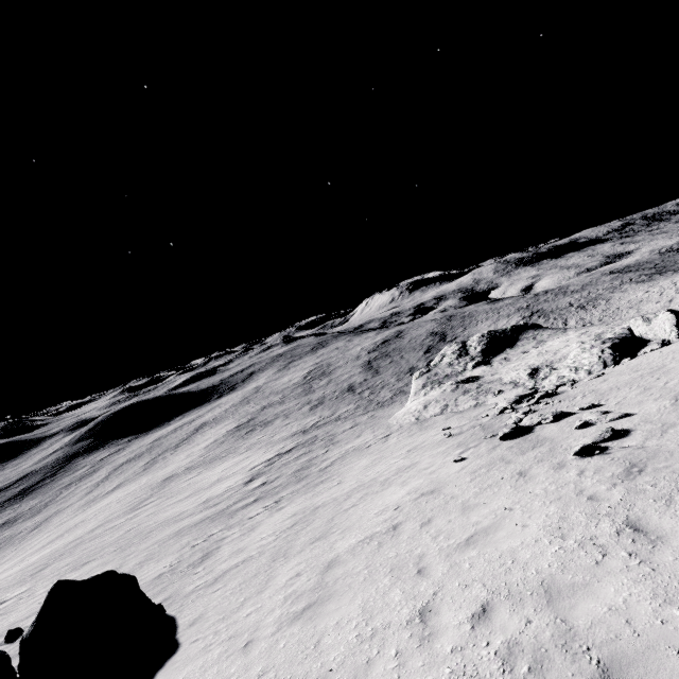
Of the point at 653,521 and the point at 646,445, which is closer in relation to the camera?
the point at 653,521

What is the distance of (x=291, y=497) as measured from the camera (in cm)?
1928

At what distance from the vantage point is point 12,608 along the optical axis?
1884cm

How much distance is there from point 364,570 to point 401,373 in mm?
53897

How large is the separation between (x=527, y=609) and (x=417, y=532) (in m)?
4.33

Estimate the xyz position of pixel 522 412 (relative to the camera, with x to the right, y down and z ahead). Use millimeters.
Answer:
(9476, 3763, 17578)

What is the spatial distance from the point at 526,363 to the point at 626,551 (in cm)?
3000

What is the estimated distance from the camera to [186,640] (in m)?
8.71

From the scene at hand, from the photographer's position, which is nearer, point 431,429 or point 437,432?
point 437,432

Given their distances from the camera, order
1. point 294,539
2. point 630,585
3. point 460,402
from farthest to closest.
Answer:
point 460,402 → point 294,539 → point 630,585

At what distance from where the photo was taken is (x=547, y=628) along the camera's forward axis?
4.81 m

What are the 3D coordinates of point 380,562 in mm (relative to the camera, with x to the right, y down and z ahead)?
(1032, 5643, 8578)

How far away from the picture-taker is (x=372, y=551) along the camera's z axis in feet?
30.7

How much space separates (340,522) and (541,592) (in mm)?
8215

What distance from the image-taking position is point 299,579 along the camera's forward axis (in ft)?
31.0

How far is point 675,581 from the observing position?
475 centimetres

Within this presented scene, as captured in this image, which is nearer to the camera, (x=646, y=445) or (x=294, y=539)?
(x=646, y=445)

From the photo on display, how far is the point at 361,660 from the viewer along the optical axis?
567cm

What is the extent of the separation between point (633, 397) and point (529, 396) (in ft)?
32.3

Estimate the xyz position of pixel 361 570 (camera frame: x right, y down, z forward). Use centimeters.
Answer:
(55, 584, 859)

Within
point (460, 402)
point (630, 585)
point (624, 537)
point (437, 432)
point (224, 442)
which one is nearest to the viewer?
point (630, 585)

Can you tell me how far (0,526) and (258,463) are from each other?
80.3 m

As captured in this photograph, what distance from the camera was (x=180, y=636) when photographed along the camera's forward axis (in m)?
9.04
